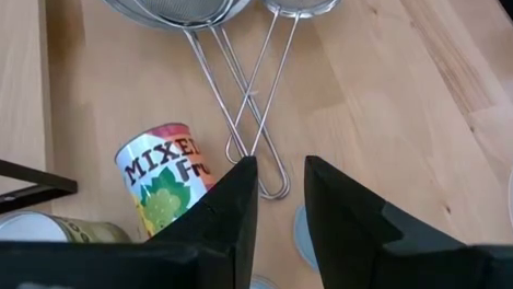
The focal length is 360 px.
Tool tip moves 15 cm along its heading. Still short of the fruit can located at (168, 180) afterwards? no
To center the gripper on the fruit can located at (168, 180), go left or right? left
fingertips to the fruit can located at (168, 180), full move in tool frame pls left: 6.5 cm, down: 7.9 cm, forward: 12.3 cm
